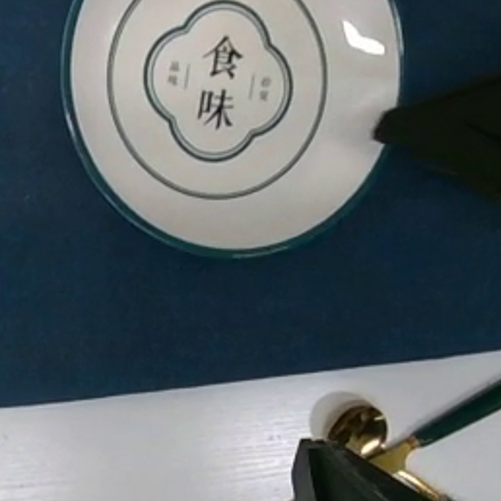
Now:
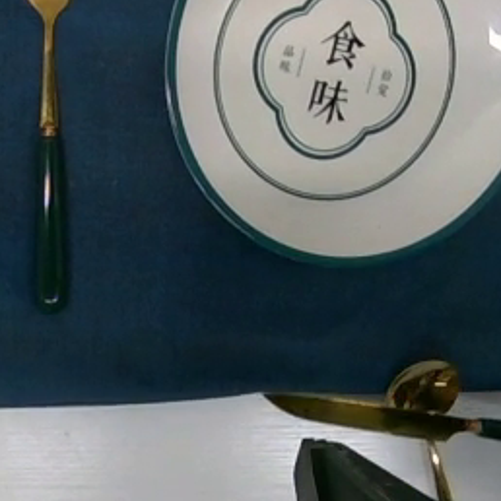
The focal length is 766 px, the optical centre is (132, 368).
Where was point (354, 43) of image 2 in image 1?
[233, 55]
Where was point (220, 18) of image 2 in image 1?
[108, 42]
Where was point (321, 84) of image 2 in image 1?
[207, 94]
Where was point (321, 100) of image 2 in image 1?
[209, 108]
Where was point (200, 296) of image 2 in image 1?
[117, 295]
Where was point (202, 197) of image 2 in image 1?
[109, 204]
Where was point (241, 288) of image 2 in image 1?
[154, 285]
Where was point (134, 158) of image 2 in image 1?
[43, 173]
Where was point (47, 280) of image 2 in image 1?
out of view
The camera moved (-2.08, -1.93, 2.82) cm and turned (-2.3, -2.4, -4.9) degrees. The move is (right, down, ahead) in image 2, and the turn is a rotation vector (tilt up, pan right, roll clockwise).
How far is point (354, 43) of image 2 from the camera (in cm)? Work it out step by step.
In image 1: (233, 55)
Lens distortion: small
With the camera's turn undone = (233, 55) rotated by (2.3, 2.4, 4.9) degrees = (296, 28)
Shift in x = 296 - 354 = -58 px
Pixels from centre = 296 - 132 = 164 px
Depth = (focal length * move right - pixels from centre * move ahead) / shift = (766 * (-2.08) - 164 * 2.82) / (-58) = (-1593.28 - 462.48) / (-58) = -2055.76 / (-58) = 35.4 cm
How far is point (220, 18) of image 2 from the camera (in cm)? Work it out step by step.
In image 1: (108, 42)
Lens distortion: small
With the camera's turn undone = (108, 42) rotated by (2.3, 2.4, 4.9) degrees = (170, 5)
Shift in x = 170 - 220 = -50 px
Pixels from centre = 170 - 132 = 38 px
Depth = (focal length * move right - pixels from centre * move ahead) / shift = (766 * (-2.08) - 38 * 2.82) / (-50) = (-1593.28 - 107.16) / (-50) = -1700.44 / (-50) = 34.0 cm
